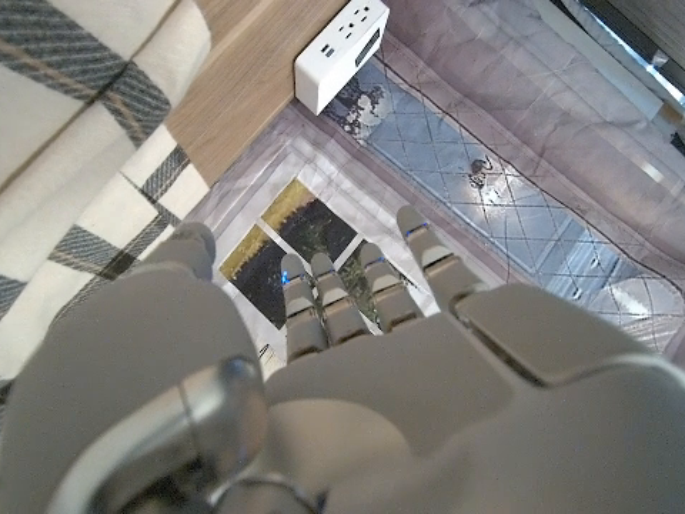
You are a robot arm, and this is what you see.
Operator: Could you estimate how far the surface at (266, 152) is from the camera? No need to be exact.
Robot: 18 in
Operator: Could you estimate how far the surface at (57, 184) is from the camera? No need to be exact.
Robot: 8 in
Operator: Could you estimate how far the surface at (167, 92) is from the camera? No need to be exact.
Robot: 9 in
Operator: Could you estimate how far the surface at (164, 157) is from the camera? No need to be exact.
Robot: 13 in
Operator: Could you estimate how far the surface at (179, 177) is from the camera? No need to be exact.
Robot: 14 in
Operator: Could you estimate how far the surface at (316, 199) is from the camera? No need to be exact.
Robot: 18 in
